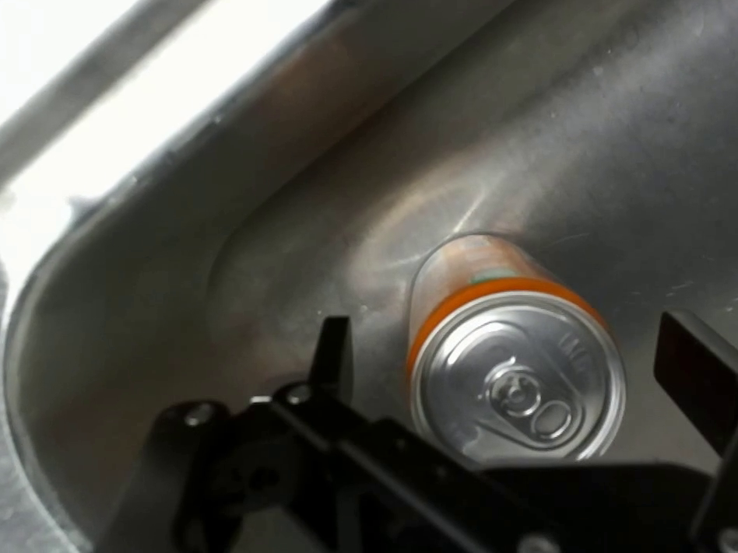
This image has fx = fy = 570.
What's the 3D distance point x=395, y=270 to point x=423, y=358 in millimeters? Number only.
98
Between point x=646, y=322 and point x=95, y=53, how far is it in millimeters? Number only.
227
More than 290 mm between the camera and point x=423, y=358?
No.
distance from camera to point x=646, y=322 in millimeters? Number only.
244
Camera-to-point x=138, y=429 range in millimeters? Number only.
152
